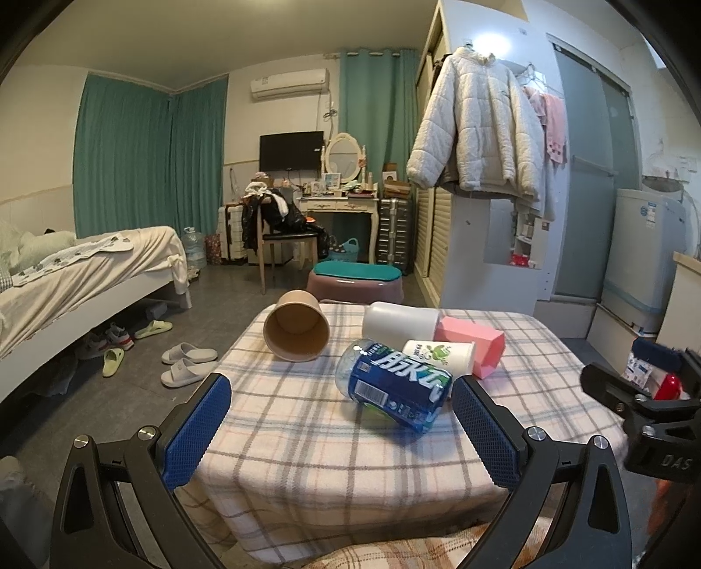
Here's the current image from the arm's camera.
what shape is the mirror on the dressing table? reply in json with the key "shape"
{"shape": "oval"}

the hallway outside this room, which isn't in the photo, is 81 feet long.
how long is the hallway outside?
the hallway is 81 feet long.

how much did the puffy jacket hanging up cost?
i can't tell what the jacket cost from a photo.

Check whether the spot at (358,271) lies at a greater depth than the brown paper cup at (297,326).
Yes.

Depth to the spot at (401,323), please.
0.35 m.

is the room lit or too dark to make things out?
lit, easy to make out

